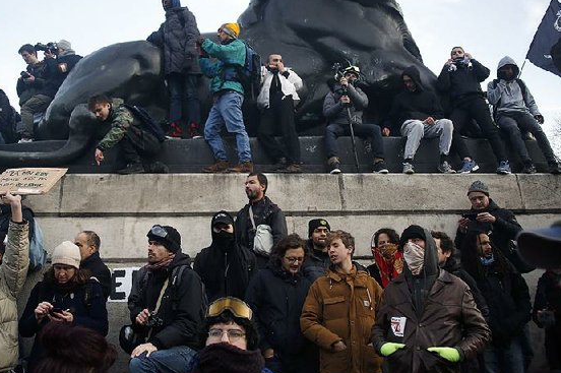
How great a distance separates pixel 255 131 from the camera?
873 centimetres

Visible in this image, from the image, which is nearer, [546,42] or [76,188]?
[76,188]

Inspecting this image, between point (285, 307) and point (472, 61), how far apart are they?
571 cm

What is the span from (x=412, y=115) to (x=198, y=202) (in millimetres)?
3373

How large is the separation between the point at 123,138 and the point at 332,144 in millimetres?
2706

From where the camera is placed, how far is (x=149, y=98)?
8.78 metres

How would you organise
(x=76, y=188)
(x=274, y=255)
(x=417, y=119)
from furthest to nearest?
(x=417, y=119), (x=76, y=188), (x=274, y=255)

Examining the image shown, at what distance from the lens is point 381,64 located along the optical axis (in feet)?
30.7

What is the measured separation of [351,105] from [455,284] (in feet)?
14.6

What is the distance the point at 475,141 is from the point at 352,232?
257 centimetres

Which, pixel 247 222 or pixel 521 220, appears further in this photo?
pixel 521 220

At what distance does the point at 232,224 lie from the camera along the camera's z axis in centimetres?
523

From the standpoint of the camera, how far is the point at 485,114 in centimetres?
858

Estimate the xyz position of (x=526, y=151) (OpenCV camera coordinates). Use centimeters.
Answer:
(331, -47, 844)

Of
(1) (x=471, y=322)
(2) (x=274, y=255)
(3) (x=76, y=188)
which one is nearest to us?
(1) (x=471, y=322)

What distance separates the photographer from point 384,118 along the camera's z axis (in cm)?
935

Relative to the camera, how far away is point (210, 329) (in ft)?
10.9

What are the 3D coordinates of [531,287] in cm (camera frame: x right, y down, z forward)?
(284, 114, 717)

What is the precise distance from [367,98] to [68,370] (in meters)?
7.28

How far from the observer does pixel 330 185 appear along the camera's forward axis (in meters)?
7.47

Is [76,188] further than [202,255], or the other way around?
[76,188]

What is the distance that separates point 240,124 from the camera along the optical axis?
770 cm

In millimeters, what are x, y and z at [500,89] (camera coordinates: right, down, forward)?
(3110, -1375, 8814)
